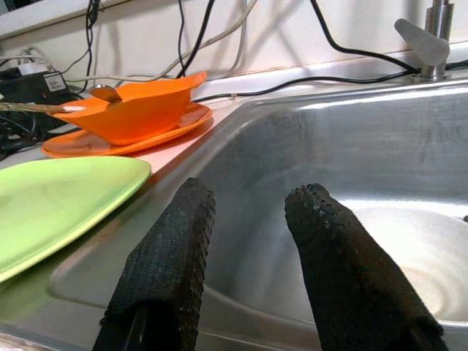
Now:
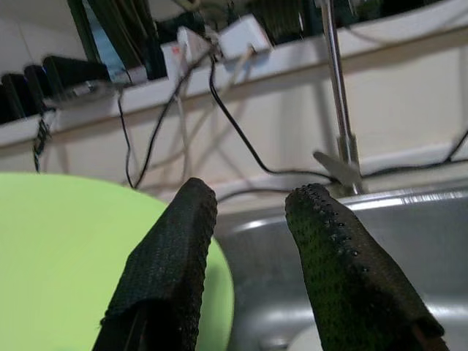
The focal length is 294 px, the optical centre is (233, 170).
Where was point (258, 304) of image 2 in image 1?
hidden
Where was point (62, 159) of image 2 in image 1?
[113, 35]
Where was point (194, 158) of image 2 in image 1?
[250, 38]
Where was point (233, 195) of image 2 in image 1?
[287, 84]
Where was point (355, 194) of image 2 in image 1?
[434, 81]
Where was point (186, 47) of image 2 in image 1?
out of view
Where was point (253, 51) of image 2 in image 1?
out of view
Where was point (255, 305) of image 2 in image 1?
hidden
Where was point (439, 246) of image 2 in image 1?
out of view
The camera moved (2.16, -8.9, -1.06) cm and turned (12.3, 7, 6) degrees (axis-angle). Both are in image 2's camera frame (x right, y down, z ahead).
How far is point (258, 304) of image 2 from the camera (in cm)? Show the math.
In image 1: hidden, so can't triangulate
Depth by eye: about 44.9 cm
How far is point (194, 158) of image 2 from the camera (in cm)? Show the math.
In image 1: (250, 38)
Lens distortion: small
Without the rotation = (250, 38) rotated by (-12.3, -7, -6) degrees = (204, 109)
Parallax in y = 109 - 158 = -49 px
Pixels from centre = 109 - 170 = -61 px
Depth = (focal length * move down - pixels from centre * move ahead) / parallax = (294 * (-8.9) - (-61) * (-1.06)) / (-49) = (-2616.6 - 64.66) / (-49) = -2681.26 / (-49) = 54.7 cm
